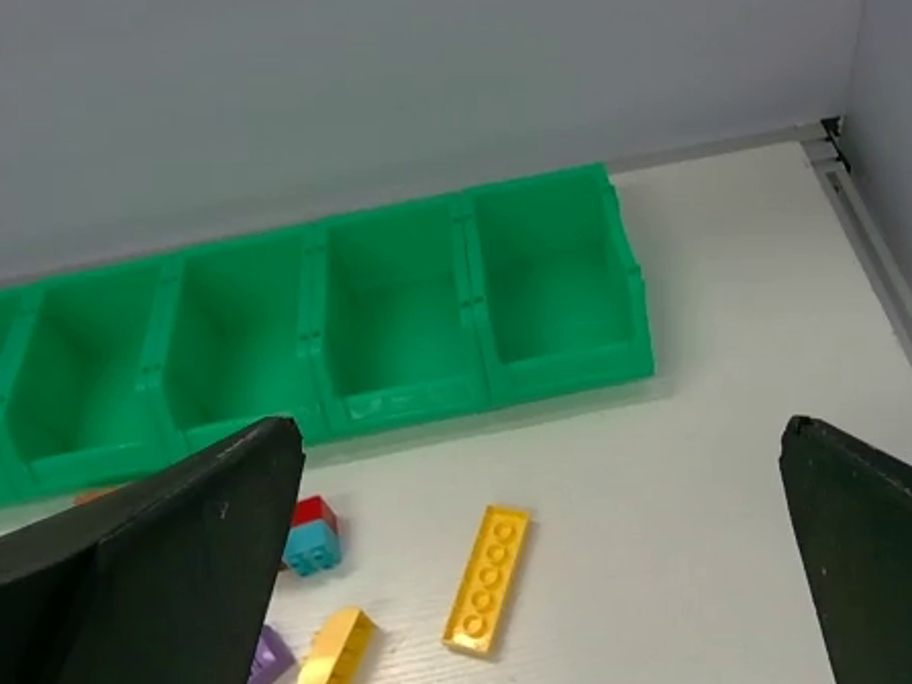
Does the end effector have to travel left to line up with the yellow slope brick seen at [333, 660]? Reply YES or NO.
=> YES
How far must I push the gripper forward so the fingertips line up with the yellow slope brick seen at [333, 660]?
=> Still 79 mm.
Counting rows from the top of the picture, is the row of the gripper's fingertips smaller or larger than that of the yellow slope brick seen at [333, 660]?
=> The row number is smaller for the gripper's fingertips.
